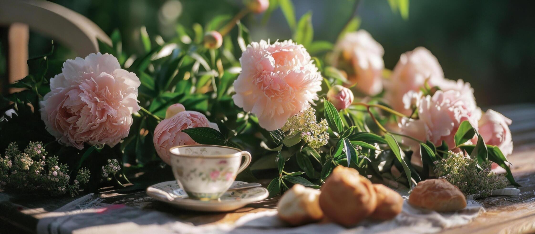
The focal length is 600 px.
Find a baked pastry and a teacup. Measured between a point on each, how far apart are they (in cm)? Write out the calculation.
Baked pastry: pixel (347, 196), depth ≈ 67.9 cm
Teacup: pixel (207, 169), depth ≈ 72.2 cm
Offset across the image ≈ 16.4 cm
Depth offset = 72.2 − 67.9 = 4.3 cm
Total distance = √(offset across the image² + depth offset²) = √(16.4² + 4.3²) = 17.0 cm
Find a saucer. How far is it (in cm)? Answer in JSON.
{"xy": [212, 205], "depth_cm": 71.7}
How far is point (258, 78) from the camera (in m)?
0.815
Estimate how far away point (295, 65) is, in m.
0.829
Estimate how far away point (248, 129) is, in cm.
93.9
